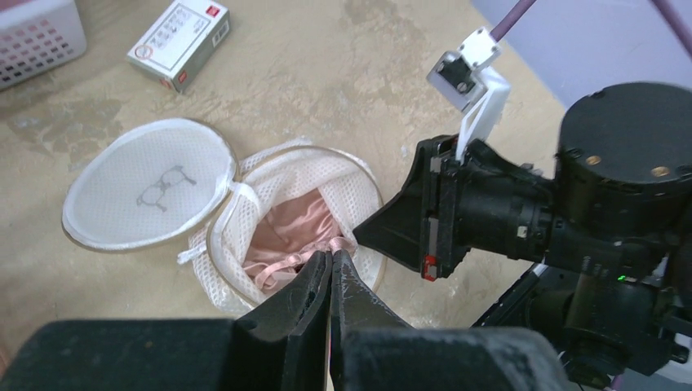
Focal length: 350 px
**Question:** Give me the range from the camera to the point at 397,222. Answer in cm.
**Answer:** 28.4 cm

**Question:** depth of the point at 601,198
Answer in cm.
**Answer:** 15.2 cm

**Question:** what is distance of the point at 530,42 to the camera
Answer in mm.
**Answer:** 530 mm

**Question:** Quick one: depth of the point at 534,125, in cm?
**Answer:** 48.7 cm

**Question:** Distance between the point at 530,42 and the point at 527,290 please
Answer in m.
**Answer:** 0.372 m

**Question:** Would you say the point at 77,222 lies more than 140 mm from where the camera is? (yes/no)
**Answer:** yes

